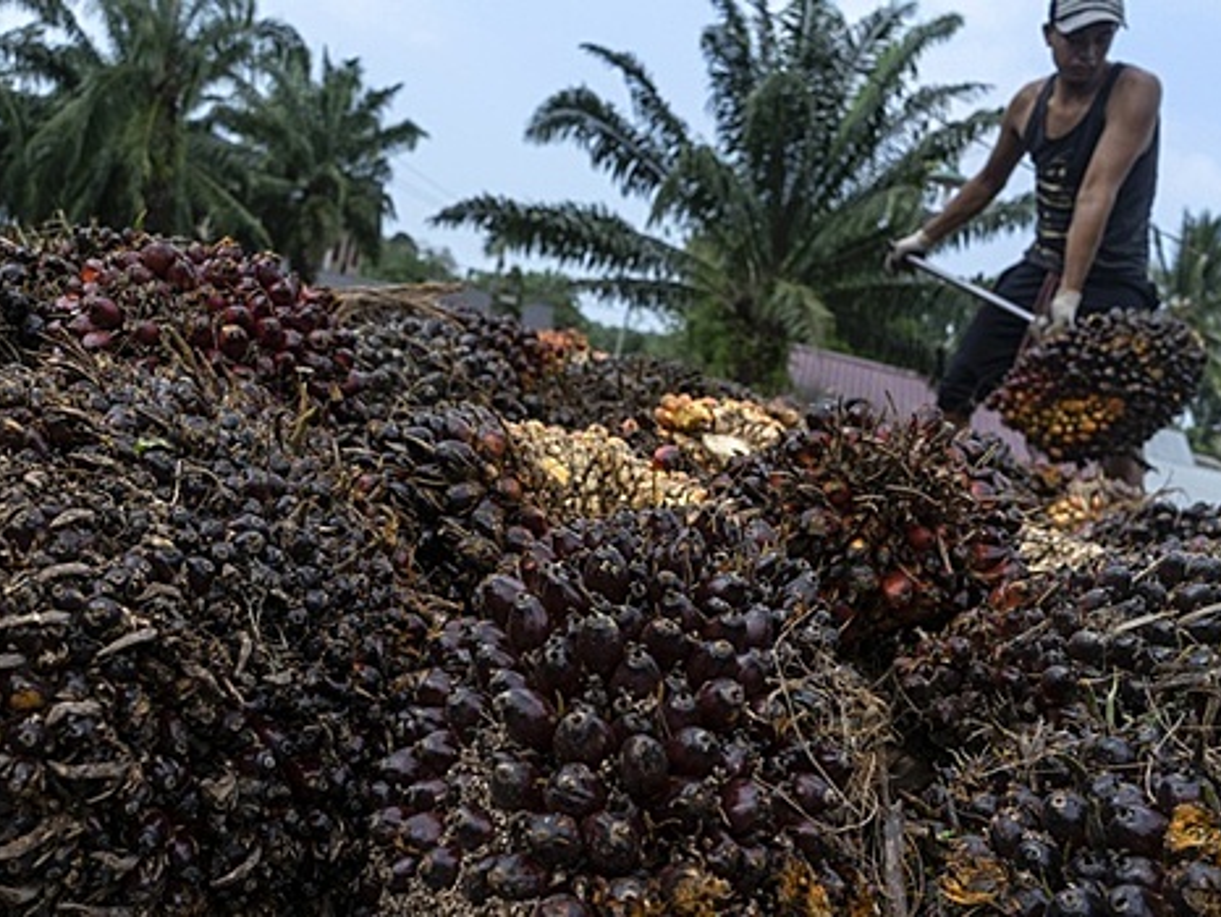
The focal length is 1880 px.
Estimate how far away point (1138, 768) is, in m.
2.135
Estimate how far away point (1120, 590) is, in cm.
232.0
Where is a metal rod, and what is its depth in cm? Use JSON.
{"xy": [970, 289], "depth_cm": 458.5}
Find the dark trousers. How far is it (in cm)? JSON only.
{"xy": [1010, 331], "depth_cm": 430.4}
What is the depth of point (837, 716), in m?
2.188
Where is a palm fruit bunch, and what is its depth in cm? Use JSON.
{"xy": [200, 310], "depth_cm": 251.8}
